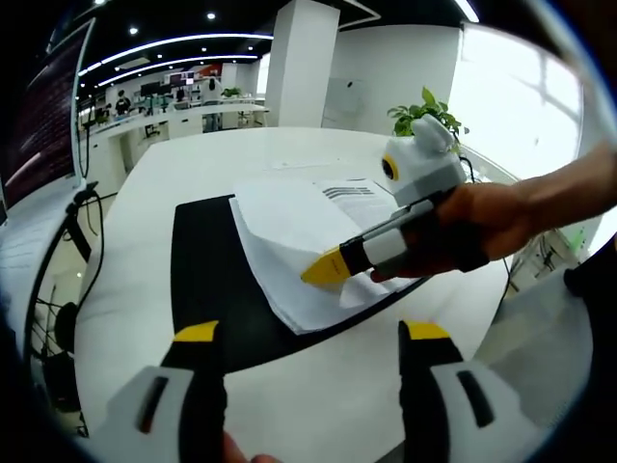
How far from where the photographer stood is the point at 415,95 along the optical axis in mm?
1954

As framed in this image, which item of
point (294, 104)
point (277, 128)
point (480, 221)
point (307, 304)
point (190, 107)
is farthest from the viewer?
point (190, 107)

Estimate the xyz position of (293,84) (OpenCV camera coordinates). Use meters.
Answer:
(-0.244, -2.036, 2.270)

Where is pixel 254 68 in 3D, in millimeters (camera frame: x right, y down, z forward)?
(-2019, -5784, 5245)

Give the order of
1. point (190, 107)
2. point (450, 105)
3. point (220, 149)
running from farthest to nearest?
point (190, 107) → point (450, 105) → point (220, 149)

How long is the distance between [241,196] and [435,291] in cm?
38.9

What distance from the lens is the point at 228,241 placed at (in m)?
0.286

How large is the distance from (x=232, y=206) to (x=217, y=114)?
4577mm

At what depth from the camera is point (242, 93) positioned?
14.797 feet

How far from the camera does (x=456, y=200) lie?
13.9 centimetres

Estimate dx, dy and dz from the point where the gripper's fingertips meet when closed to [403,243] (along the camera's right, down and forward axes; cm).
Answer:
(6.9, -4.9, 3.3)

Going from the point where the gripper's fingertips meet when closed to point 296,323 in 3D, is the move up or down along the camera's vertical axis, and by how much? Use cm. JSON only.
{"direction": "down", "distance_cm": 3.9}

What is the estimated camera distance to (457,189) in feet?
0.465

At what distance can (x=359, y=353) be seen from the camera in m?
0.182

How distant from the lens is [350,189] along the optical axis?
0.457m

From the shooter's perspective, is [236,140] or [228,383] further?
[236,140]

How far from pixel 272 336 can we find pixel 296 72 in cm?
302.9

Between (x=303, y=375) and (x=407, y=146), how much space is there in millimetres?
234

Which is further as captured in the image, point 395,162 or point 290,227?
point 290,227

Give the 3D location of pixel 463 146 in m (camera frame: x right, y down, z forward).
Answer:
(1.802, -1.015, 1.750)

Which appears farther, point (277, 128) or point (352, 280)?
point (277, 128)

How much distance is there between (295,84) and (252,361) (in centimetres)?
303.9

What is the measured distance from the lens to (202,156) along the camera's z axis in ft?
1.841

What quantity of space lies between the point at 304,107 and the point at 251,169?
105.70 inches

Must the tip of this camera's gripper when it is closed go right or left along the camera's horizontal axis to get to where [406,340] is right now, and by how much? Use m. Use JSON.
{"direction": "right", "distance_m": 0.043}

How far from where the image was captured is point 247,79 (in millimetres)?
5476

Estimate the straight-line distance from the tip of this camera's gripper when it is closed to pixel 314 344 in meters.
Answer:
0.093
